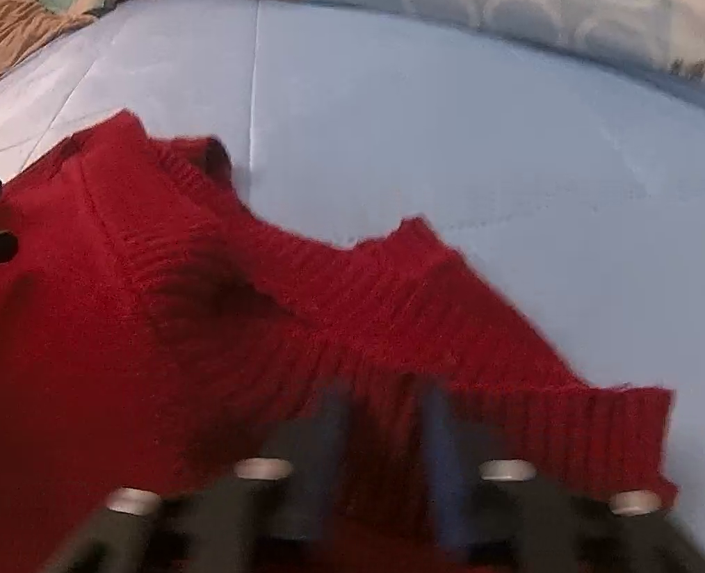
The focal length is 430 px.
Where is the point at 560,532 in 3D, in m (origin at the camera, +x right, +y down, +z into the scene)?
(0.035, 0.042, 0.058)

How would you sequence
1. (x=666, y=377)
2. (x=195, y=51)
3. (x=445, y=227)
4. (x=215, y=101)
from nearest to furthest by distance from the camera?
1. (x=666, y=377)
2. (x=445, y=227)
3. (x=215, y=101)
4. (x=195, y=51)

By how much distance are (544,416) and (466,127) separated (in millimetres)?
210

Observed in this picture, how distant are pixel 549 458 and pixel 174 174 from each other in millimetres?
221

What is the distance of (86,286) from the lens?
16.4 centimetres

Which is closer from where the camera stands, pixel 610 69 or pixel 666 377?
pixel 666 377

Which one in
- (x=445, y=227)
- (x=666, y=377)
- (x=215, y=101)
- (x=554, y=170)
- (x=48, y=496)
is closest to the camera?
(x=48, y=496)

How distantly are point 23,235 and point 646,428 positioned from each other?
12.54 inches

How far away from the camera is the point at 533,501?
0.067 m

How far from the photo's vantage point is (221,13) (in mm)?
521

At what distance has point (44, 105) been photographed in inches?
16.19

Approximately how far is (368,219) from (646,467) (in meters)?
0.175

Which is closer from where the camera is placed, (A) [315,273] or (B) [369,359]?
(B) [369,359]

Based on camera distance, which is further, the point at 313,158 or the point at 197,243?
the point at 313,158

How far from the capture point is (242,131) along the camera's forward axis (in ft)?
0.953

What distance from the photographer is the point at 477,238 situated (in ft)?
0.690

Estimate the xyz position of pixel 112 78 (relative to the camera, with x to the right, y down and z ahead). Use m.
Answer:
(-0.292, -0.246, 0.414)

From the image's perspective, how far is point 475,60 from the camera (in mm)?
345

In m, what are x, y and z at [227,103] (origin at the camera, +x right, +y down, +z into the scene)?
(-0.106, -0.152, 0.325)

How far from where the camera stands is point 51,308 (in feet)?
0.528

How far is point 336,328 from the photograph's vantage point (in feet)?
0.539

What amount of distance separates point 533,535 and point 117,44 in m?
0.731

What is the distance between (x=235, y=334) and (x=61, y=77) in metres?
0.592
